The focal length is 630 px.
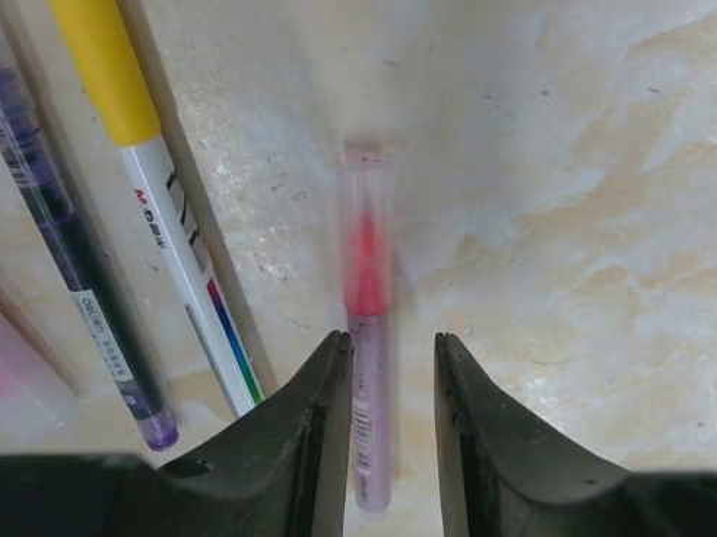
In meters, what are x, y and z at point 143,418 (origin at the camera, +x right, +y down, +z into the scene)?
(-0.062, 0.043, 0.185)

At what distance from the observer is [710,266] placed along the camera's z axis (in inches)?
5.96

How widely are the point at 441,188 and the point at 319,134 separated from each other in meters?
0.031

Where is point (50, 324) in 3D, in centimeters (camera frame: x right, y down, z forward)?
(-8.5, 1.5, 17.8)

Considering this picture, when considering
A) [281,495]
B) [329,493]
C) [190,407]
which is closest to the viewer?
[281,495]

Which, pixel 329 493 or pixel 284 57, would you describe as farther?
pixel 284 57

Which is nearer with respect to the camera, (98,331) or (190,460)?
(190,460)

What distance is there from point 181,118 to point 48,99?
30 mm

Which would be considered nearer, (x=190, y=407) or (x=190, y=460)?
(x=190, y=460)

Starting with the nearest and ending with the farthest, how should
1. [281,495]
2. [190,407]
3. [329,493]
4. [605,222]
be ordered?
[281,495], [329,493], [605,222], [190,407]

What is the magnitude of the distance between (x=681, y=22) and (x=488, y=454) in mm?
98

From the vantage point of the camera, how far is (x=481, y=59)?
13.1cm

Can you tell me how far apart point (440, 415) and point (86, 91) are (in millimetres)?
105

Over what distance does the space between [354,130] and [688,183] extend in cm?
7.8

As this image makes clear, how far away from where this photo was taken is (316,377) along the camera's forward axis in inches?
4.47

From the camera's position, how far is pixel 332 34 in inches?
5.16

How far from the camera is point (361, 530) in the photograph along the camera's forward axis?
0.217 meters

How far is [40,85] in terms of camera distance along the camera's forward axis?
0.467ft

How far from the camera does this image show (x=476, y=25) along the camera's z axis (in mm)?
127

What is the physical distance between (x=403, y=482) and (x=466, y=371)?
3.95 inches

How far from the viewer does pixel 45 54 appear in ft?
0.454

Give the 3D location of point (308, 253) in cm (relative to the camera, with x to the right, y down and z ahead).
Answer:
(-1.2, -0.4, 16.0)

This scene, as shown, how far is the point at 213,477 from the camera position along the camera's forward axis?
0.070m
